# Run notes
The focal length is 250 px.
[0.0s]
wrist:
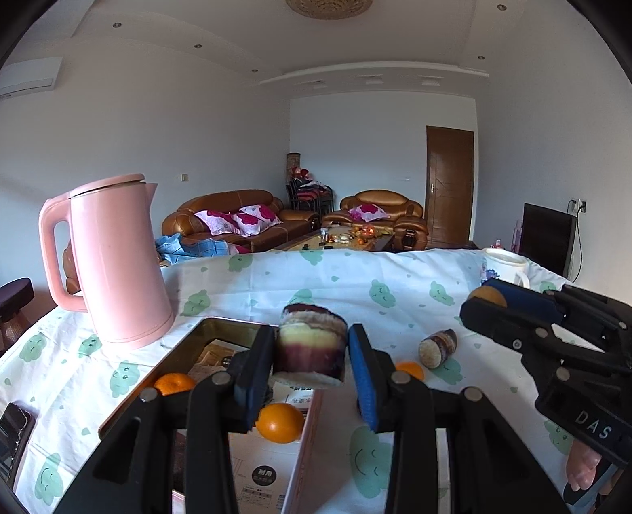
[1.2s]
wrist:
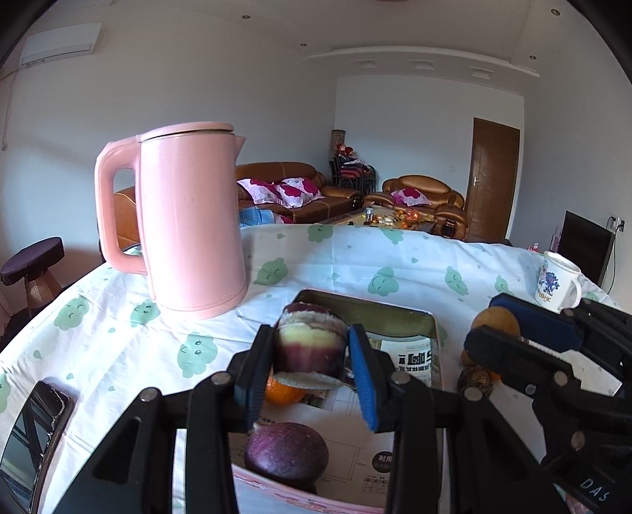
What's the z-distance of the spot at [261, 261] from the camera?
about 0.40m
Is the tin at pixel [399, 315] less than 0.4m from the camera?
yes
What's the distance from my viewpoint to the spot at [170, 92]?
about 1.73m
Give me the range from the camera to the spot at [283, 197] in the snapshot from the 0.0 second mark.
about 4.50m
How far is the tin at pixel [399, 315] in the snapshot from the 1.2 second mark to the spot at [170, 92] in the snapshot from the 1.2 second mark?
about 2.72m
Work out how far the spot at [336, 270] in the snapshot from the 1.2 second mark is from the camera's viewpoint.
about 0.39m
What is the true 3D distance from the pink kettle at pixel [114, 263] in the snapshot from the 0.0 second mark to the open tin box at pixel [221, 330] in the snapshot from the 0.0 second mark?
about 0.17m
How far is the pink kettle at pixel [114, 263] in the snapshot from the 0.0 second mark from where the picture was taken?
about 0.24m
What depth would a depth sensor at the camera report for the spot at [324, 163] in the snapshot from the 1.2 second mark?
about 4.33m
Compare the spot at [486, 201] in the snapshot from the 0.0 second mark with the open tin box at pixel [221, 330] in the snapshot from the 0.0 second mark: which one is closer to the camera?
the open tin box at pixel [221, 330] in the snapshot from the 0.0 second mark
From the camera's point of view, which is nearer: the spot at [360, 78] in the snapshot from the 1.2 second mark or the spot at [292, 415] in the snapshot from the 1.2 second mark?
the spot at [292, 415] in the snapshot from the 1.2 second mark
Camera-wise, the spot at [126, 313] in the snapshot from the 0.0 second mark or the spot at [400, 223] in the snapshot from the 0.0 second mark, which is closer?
the spot at [126, 313] in the snapshot from the 0.0 second mark
